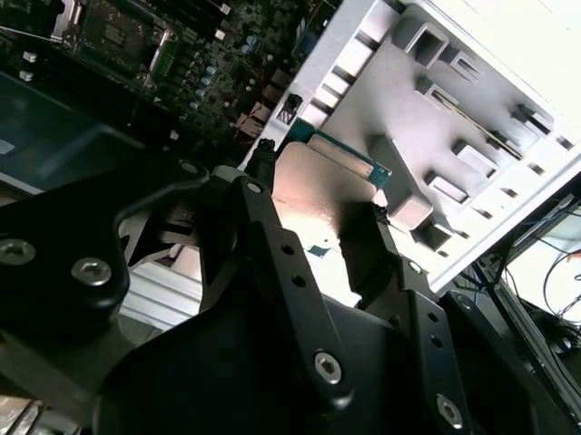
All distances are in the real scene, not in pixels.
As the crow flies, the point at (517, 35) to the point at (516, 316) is 111.8 cm.
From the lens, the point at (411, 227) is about 31.0 cm away.
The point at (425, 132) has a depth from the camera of 40.6 cm.
